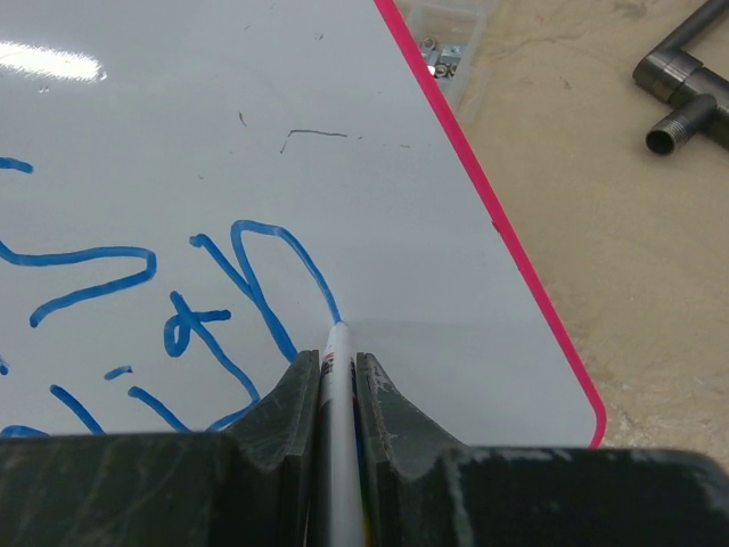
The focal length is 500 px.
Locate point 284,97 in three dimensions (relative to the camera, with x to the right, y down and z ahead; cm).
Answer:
(-2.5, -5.4, 15.0)

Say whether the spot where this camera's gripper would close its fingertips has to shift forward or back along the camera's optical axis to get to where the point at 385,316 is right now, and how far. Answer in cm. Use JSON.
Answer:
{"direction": "forward", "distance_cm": 3.7}

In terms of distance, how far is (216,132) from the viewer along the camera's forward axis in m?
0.147

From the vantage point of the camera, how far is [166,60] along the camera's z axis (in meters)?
0.137

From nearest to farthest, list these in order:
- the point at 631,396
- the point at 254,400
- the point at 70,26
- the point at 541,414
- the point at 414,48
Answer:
the point at 70,26
the point at 414,48
the point at 254,400
the point at 541,414
the point at 631,396

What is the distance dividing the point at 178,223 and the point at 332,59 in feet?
0.227

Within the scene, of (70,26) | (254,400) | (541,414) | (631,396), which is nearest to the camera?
(70,26)

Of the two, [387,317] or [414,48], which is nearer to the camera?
[414,48]

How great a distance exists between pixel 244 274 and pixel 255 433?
87 millimetres

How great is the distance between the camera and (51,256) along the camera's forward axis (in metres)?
0.143

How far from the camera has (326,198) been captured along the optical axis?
0.538 ft

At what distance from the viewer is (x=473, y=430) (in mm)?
216

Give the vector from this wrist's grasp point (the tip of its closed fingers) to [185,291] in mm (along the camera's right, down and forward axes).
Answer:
(-51, -22, 11)

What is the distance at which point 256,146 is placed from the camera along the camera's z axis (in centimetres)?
15.2

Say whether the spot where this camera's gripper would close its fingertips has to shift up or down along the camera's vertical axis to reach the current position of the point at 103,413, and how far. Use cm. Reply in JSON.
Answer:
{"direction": "down", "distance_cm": 1.9}

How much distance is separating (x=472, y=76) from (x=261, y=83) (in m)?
0.251

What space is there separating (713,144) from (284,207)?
300 millimetres

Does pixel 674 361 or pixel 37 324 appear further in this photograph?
pixel 674 361

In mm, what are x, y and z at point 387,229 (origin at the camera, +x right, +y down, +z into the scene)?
(8, -15, 174)

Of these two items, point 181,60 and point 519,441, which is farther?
point 519,441

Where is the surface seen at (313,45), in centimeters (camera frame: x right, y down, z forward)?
(-1.5, -6.9, 14.8)

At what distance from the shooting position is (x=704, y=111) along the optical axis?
0.302 meters

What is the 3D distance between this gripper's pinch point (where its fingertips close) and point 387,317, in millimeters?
43

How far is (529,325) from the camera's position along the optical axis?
0.208 metres

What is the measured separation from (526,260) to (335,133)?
92 millimetres

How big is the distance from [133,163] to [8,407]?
0.088 m

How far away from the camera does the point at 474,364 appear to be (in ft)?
0.674
